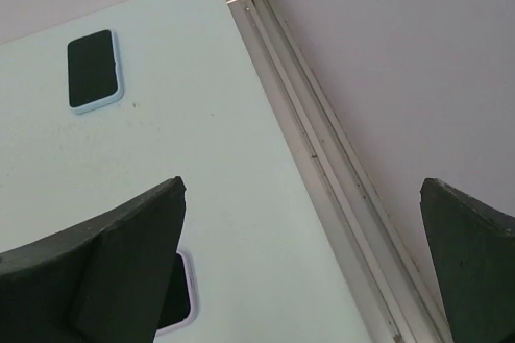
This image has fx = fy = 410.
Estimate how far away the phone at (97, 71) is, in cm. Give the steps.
True size ≈ 7.8 cm
Endpoints: (68, 75), (120, 68)
Size in pixels = √((120 − 68)² + (75 − 68)²) = 52 px
Depth = focal length × true size / size in pixels = 410 × 7.8 / 52 = 61.5 cm
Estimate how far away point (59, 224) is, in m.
0.465
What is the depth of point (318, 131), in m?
0.510
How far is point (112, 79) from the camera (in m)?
0.569
